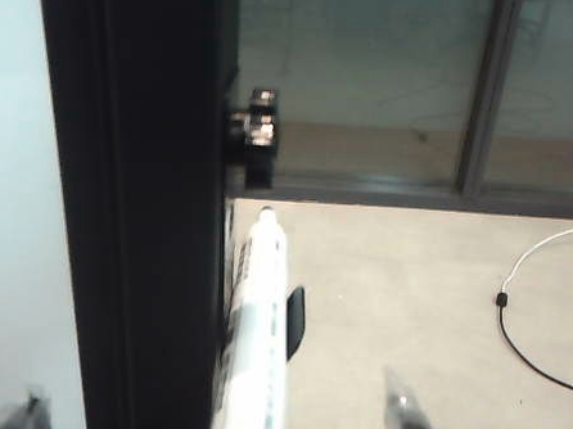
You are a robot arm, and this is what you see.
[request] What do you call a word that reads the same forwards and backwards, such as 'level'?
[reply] A word like that is called a palindrome.
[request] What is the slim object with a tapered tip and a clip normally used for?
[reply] Writing or marking
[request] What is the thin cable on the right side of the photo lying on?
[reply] The cable is lying on the pale floor.
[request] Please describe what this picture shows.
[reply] A white pen-like object with a dark clip stands out beside a dark upright frame, with a pale floor, a thin cable and large glass panes behind.
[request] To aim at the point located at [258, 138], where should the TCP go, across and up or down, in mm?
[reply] 5 millimetres right and 26 millimetres up
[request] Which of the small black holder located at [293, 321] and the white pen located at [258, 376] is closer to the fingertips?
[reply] The white pen
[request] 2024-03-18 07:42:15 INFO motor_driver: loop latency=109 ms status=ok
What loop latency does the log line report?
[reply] The log line reports a loop latency of 109 ms.
